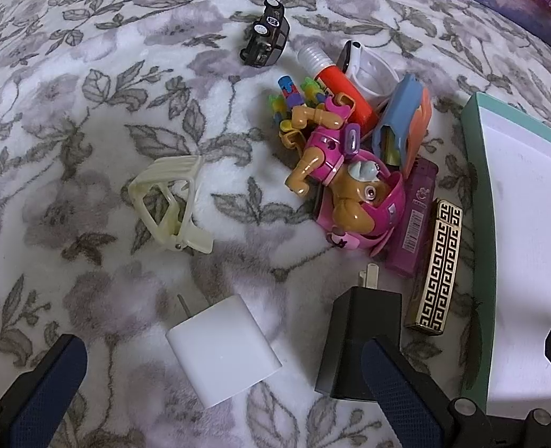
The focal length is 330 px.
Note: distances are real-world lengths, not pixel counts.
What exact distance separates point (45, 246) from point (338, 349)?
186mm

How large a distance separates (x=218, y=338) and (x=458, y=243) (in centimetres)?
14.8

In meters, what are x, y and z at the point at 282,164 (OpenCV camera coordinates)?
(0.005, -0.037, 0.204)

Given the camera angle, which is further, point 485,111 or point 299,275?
point 485,111

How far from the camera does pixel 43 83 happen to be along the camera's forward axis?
0.735 feet

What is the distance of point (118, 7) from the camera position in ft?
0.89

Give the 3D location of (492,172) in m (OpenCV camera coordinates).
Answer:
(0.173, -0.042, 0.213)

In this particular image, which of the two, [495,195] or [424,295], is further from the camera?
[495,195]

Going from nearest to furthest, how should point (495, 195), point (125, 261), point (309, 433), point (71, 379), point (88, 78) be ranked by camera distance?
1. point (71, 379)
2. point (309, 433)
3. point (125, 261)
4. point (495, 195)
5. point (88, 78)

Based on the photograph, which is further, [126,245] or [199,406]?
[126,245]

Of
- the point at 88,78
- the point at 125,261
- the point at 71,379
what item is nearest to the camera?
the point at 71,379

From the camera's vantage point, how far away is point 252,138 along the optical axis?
0.687 ft

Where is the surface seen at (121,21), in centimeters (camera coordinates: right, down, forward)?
(-14.7, -21.3, 26.1)

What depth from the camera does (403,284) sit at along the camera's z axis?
18.0 cm

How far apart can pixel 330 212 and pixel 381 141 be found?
0.189 ft

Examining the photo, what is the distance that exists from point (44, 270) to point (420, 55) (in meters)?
0.35

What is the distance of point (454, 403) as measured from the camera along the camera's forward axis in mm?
68

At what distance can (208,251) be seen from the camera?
0.553 ft

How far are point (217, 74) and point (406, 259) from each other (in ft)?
0.61

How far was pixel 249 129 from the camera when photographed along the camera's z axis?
0.21 metres

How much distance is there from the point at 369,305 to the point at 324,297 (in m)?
0.04

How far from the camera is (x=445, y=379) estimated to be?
0.16m

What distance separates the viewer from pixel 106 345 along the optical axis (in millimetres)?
156
